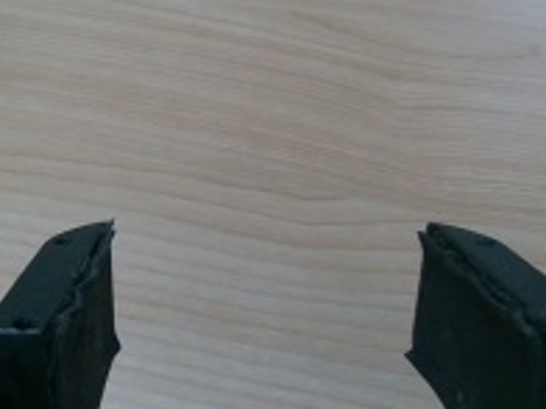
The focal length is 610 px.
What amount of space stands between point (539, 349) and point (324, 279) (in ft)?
0.354

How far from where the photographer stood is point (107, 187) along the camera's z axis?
197 millimetres

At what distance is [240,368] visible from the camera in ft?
0.529

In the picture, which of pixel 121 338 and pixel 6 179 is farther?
pixel 6 179

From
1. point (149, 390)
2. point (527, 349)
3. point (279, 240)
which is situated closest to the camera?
point (527, 349)

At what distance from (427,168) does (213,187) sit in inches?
2.85

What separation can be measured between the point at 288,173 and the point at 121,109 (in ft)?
0.221

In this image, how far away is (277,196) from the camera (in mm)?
198

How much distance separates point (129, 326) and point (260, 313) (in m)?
0.037

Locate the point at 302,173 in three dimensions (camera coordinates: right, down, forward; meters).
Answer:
(0.009, -0.010, 0.205)

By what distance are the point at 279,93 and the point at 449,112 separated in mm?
62

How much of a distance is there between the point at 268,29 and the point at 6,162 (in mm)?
118

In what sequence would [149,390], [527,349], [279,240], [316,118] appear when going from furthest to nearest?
[316,118] > [279,240] > [149,390] > [527,349]

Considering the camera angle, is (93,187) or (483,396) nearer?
(483,396)

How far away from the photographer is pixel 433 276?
0.099m

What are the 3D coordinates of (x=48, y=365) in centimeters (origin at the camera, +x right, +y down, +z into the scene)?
(-2.6, 1.9, 6.8)

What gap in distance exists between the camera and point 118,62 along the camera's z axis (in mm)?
236

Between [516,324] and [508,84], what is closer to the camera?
[516,324]

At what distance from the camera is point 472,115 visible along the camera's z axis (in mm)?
227

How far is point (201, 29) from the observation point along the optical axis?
251mm

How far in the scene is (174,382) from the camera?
6.21 inches

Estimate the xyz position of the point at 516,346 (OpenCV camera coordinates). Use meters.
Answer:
(0.030, 0.018, 0.078)

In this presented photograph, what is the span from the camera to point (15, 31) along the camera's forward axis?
24.6 cm
